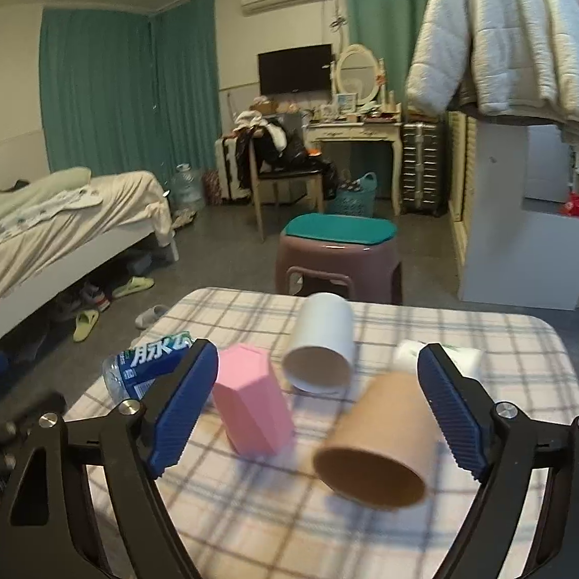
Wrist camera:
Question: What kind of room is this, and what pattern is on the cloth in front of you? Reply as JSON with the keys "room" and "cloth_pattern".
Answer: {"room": "bedroom", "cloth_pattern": "plaid"}

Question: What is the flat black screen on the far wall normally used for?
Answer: Watching programmes or videos

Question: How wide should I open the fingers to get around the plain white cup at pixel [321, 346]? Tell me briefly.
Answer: Roughly 2.6 in.

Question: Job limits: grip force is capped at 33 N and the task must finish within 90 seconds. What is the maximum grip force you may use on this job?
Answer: 33 N

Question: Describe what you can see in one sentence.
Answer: A gripper reaches over a checked tablecloth holding a pink faceted cup, a white cup, a brown cup and a blue-labelled bottle, with a stool, a bed and a dressing table behind.

